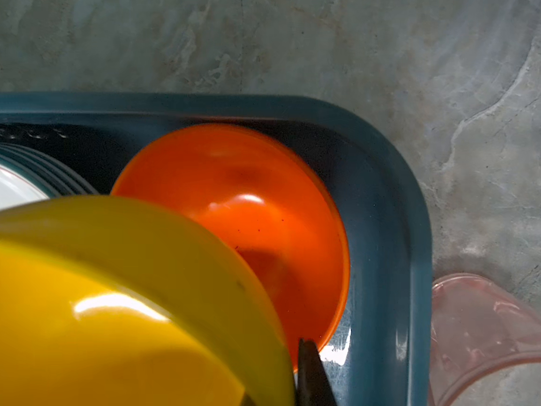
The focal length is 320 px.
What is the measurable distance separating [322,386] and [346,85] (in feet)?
0.454

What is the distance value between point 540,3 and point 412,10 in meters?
0.059

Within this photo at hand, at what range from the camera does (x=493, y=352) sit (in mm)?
114

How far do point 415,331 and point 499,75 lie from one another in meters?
0.127

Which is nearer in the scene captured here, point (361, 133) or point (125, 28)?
point (361, 133)

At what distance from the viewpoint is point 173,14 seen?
180 mm

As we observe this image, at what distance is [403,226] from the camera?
108 mm

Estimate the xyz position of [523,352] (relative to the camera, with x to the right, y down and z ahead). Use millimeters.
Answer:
(86, 47, 107)

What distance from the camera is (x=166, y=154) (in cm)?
13.0

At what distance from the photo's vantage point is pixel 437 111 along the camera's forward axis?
16.1 centimetres

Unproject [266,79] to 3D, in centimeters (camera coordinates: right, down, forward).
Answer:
(-0.2, -6.6, 17.7)

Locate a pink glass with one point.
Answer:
(529,376)

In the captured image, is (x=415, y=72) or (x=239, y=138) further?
(x=415, y=72)

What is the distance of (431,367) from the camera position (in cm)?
12.9

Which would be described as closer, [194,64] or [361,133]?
[361,133]

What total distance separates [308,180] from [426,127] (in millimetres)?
86

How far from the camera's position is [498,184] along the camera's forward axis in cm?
16.3

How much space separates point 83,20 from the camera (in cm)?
19.2
